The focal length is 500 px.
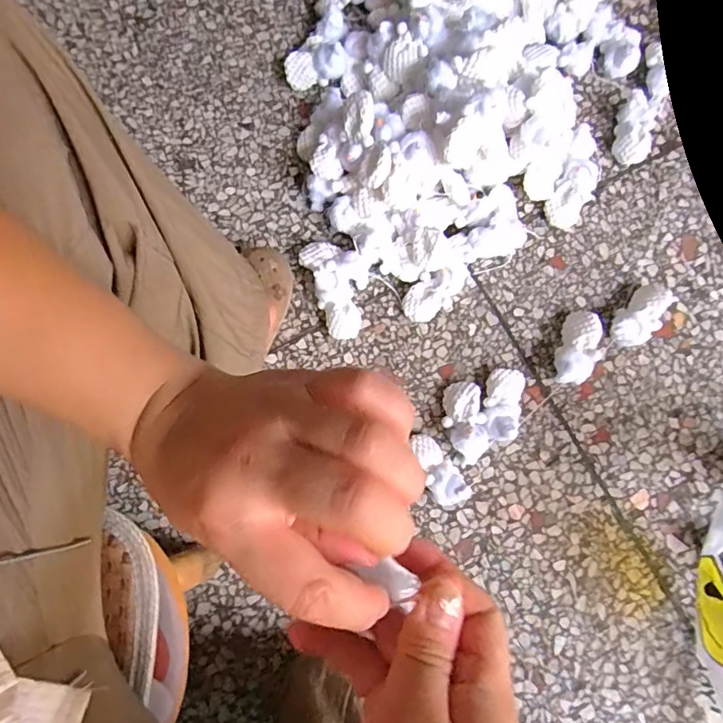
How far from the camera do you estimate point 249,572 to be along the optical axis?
16.1 cm

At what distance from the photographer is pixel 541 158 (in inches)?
24.84

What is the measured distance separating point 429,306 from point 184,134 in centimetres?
41.0

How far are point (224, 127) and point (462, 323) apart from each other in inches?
16.48

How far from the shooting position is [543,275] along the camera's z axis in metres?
0.634

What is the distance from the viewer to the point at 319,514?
0.485 feet

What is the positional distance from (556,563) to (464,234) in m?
0.406

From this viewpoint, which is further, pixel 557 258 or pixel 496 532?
pixel 557 258

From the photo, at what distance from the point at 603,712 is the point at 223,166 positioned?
30.95 inches

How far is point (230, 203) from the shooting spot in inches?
25.82

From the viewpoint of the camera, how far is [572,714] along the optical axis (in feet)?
1.742

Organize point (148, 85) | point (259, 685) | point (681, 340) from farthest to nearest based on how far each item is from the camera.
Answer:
point (148, 85) → point (681, 340) → point (259, 685)

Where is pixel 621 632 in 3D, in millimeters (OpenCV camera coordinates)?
(285, 298, 547)

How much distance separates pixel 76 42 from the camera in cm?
70.8

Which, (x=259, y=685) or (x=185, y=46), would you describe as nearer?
(x=259, y=685)

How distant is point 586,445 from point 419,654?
1.568 feet

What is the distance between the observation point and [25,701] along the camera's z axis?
9.19 inches

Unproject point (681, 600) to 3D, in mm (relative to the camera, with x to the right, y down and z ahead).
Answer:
(355, 266, 553)

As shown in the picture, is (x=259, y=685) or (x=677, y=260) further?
(x=677, y=260)

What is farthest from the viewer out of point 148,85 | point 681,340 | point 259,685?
point 148,85

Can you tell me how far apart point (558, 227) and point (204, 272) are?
450 mm

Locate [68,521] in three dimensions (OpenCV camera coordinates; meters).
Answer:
(-0.183, 0.101, 0.312)

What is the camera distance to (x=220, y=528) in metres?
0.162
